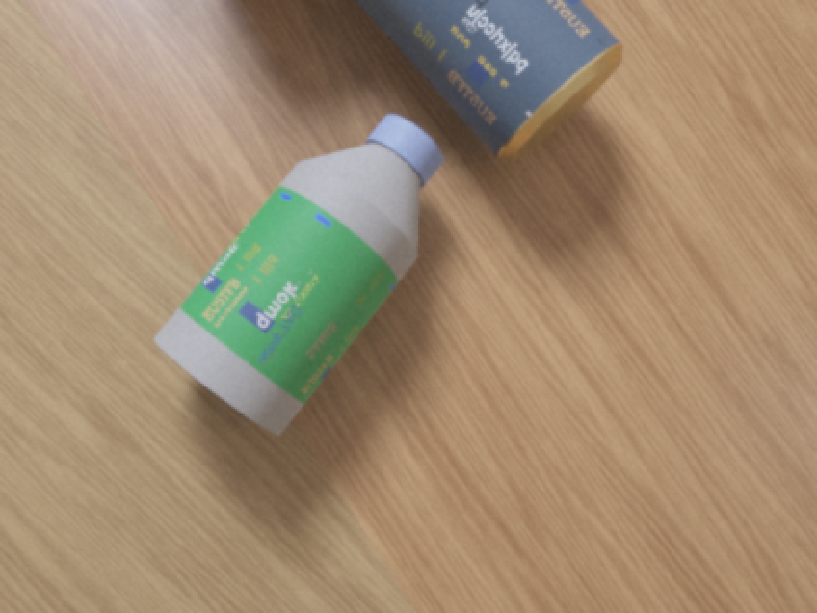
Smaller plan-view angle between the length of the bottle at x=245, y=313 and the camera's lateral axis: 53 degrees
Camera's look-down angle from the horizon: 81 degrees
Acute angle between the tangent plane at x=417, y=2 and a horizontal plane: 50 degrees
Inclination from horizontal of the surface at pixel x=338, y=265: 21 degrees
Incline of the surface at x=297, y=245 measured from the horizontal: 9 degrees
